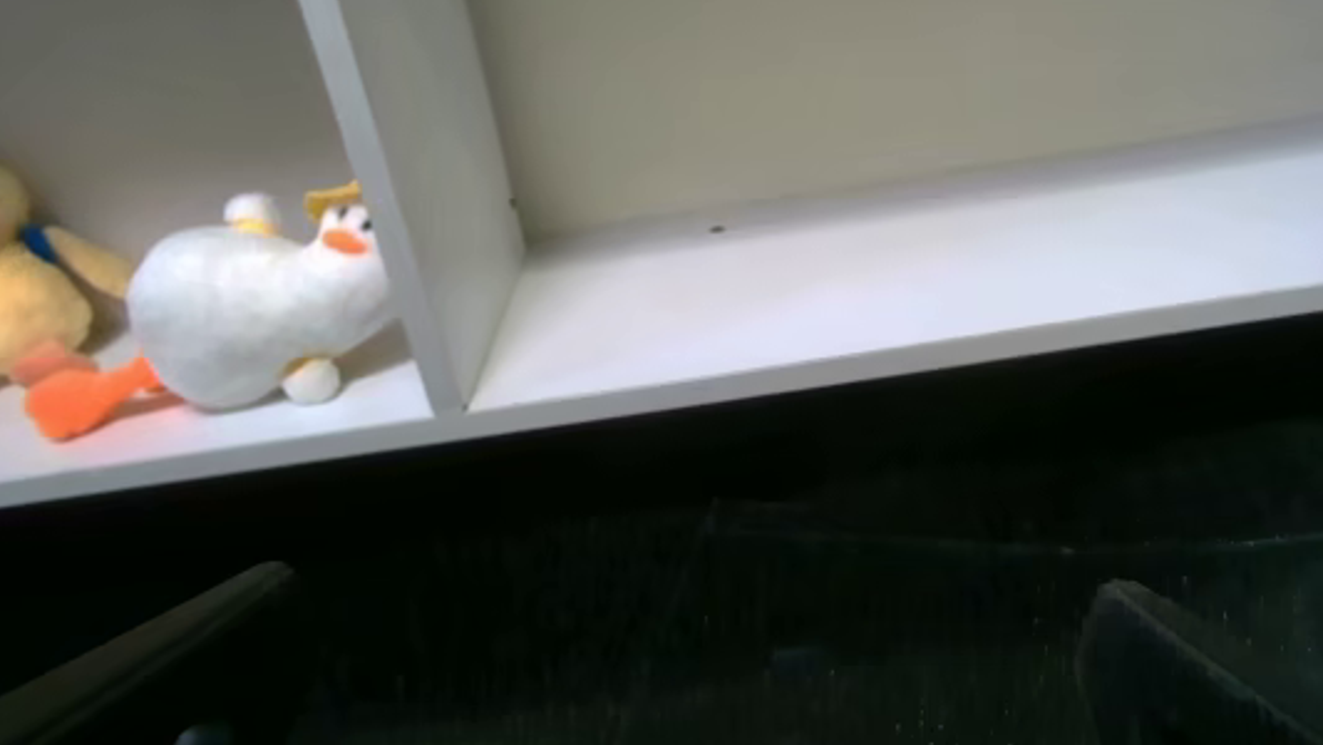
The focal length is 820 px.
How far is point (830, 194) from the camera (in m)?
0.484
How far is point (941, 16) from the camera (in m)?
0.446
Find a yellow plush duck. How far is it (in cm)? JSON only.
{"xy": [8, 314], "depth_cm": 39.3}
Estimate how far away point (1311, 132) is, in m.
0.463
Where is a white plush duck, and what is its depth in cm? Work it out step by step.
Position in the image: (249, 304)
Opposite edges: (191, 230), (217, 409)
Apparent span = √((217 - 191)² + (409 - 230)²) = 181 px
Physical span ≈ 7.8 cm
Distance = focal length · physical span / apparent span = 820 · 7.8 / 181 = 35.3 cm
